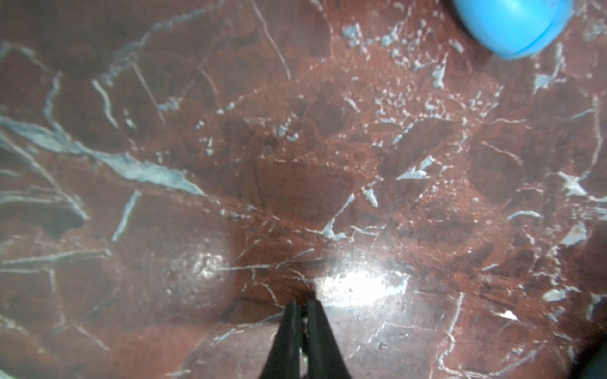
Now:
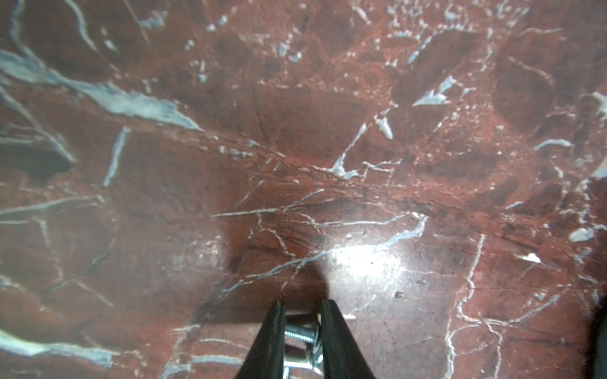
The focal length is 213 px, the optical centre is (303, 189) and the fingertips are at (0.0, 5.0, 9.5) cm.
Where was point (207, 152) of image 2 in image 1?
[209, 214]
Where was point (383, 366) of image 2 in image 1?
out of view
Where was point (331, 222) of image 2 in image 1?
[320, 278]
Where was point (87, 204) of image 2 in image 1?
[95, 257]
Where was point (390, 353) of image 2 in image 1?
out of view
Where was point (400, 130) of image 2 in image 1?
[385, 199]
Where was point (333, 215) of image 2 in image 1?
[322, 272]
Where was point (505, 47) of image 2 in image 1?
[478, 133]
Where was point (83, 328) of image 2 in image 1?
[78, 370]
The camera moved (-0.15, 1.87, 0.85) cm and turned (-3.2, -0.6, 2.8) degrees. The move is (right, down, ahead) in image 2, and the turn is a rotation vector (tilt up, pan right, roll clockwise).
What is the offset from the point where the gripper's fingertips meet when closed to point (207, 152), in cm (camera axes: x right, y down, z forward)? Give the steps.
In image 1: (209, 214)
Lens distortion: small
Corrected for the turn = (209, 214) rotated by (3.2, 0.6, -2.8) degrees = (213, 206)
Disparity in y = 206 - 152 = 54 px
Pixels from centre = 206 - 189 = 17 px
Depth = (focal length * move down - pixels from centre * move ahead) / disparity = (213 * 1.87 - 17 * 0.85) / 54 = (398.31 - 14.45) / 54 = 383.86 / 54 = 7.1 cm
Right of the camera = (x - centre x) * depth / focal length = (207 - 303) * 7.1 / 213 = -3.2 cm
Down from the camera = (y - centre y) * depth / focal length = (152 - 189) * 7.1 / 213 = -1.2 cm
Offset = (right, down, depth) - fingertips = (-3.2, -1.2, 7.1) - (0.0, 5.0, 9.5) = (-3.2, -6.2, -2.4) cm
Is that point where the fingertips would close? no
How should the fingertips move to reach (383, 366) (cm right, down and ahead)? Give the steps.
In image 1: out of view, so can't triangulate
Estimated depth ~ 11.3 cm
Right of the camera ~ 4.3 cm
Down from the camera ~ 8.9 cm
Offset = (right, down, depth) - fingertips = (4.3, 8.9, 11.3) - (0.0, 5.0, 9.5) = (4.3, 3.9, 1.8) cm
Is that point where the fingertips would close? no
